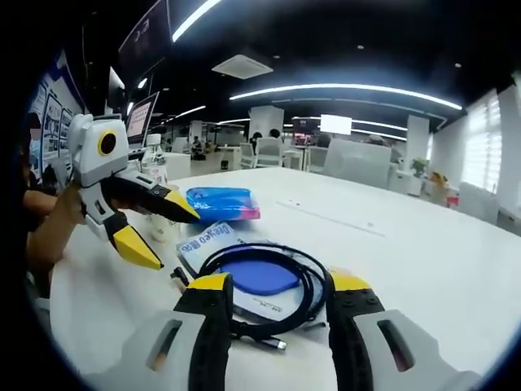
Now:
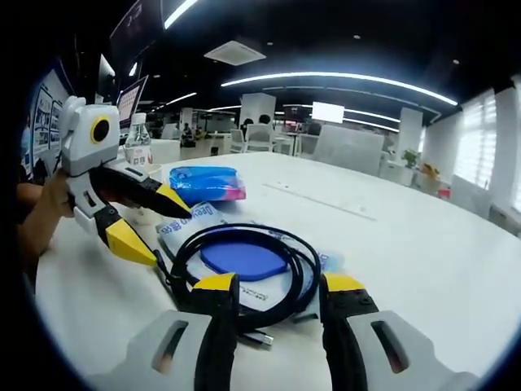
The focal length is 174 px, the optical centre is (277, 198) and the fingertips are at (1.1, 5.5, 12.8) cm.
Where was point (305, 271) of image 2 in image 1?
[316, 285]
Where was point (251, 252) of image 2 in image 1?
[266, 269]
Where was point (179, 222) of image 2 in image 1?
[198, 241]
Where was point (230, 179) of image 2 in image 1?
[245, 200]
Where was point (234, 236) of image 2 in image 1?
[250, 255]
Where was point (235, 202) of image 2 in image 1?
[250, 222]
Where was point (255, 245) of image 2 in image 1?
[269, 263]
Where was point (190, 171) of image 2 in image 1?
[206, 191]
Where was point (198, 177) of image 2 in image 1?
[213, 198]
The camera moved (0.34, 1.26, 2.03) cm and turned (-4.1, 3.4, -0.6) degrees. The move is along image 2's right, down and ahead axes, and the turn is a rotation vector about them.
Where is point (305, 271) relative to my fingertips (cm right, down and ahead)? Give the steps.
Match in image 1: (316, 285)
Lens distortion: too large to triangulate
Depth ≈ 16.3 cm
Right of the camera ≈ 2.9 cm
Down from the camera ≈ 7.4 cm
From the fingertips = (right, down, depth) - fingertips = (2.9, 7.4, 16.3) - (1.1, 5.5, 12.8) = (1.8, 1.9, 3.5) cm
Between the fingers? no
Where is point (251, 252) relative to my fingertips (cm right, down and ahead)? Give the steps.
Match in image 1: (266, 269)
Lens distortion: small
Without the rotation = (266, 269) rotated by (4.1, -3.4, 0.6) degrees = (255, 255)
Disparity in x = 255 - 251 = 4 px, too small to triangulate
Depth ≈ 18.3 cm
Right of the camera ≈ -2.8 cm
Down from the camera ≈ 5.9 cm
From the fingertips = (right, down, depth) - fingertips = (-2.8, 5.9, 18.3) - (1.1, 5.5, 12.8) = (-3.9, 0.4, 5.5) cm
Between the fingers? no
